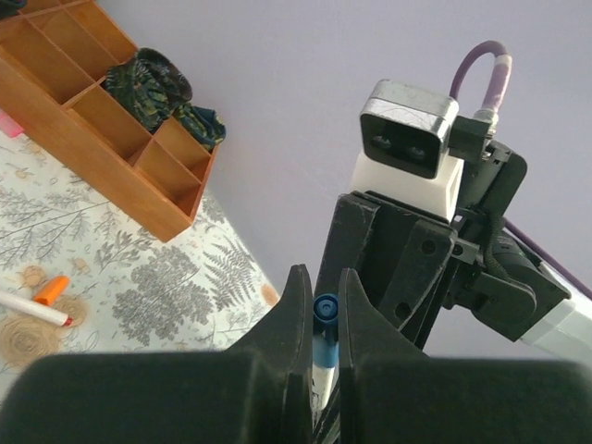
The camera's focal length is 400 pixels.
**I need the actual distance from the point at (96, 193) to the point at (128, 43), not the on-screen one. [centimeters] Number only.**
27.3

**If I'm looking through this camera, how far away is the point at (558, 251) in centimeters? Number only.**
59.8

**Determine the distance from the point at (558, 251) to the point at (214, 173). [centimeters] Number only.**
59.4

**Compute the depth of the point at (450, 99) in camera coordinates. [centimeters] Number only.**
17.7

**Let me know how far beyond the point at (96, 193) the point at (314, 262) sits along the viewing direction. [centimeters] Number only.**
26.4

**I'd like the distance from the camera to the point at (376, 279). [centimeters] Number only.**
21.0

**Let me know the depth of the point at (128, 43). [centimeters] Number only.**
60.2

